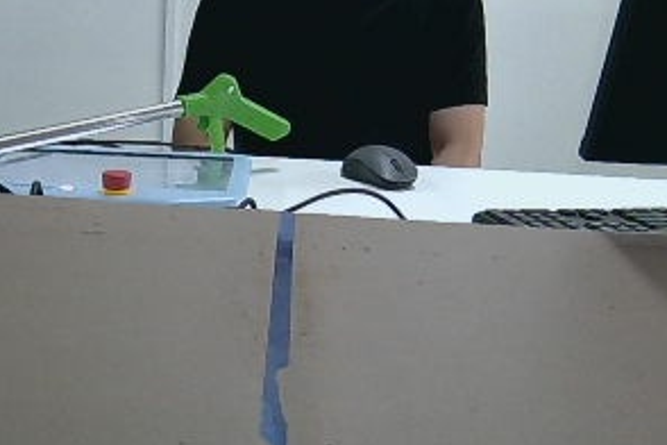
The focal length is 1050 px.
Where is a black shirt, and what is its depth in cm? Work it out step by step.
Pixel: (359, 57)
Edges: (191, 35), (484, 49)
Span in the image = sqrt((484 - 191)^2 + (49 - 35)^2) = 293 px
Physical span: about 46.6 cm
Distance = focal length * physical span / span in the image = 1050 * 46.6 / 293 = 167.0 cm
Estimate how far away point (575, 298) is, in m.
0.57
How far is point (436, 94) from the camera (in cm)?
164.4
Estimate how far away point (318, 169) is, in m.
1.35
